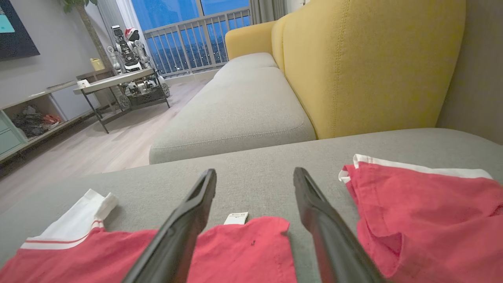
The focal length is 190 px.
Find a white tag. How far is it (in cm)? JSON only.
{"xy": [236, 218], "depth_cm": 26.0}
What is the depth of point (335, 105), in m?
0.483
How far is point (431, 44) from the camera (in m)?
0.373
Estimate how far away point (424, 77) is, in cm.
40.4
